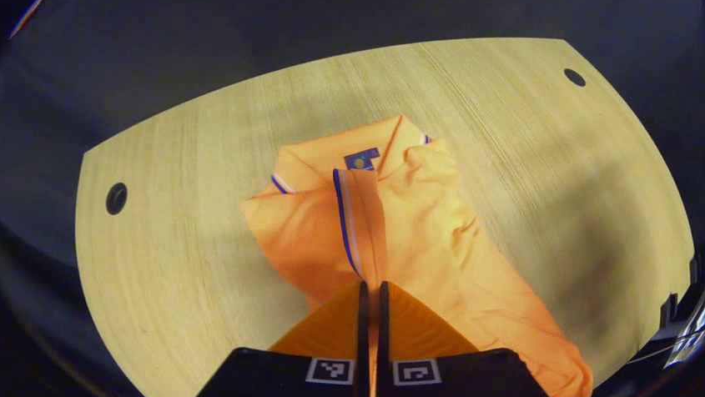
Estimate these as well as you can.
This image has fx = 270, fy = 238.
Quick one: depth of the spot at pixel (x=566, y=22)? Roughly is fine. Roughly 28cm
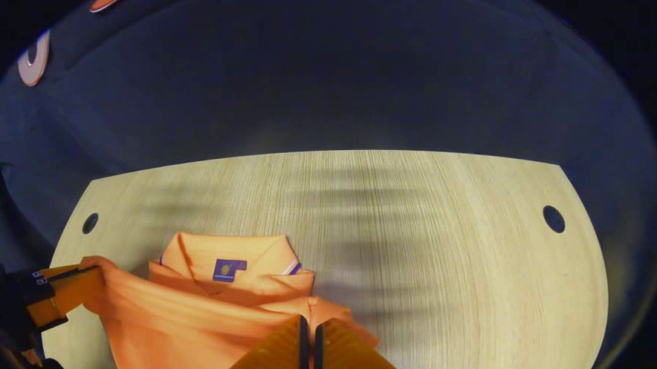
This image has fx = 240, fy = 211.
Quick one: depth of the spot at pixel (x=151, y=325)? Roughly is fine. Roughly 15cm
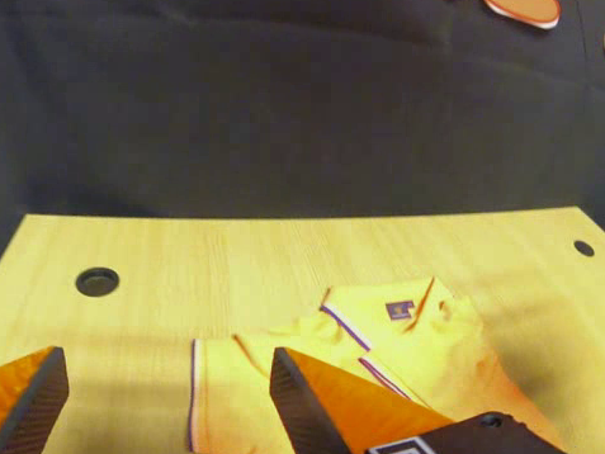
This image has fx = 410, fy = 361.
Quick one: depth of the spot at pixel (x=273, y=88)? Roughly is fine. Roughly 49cm
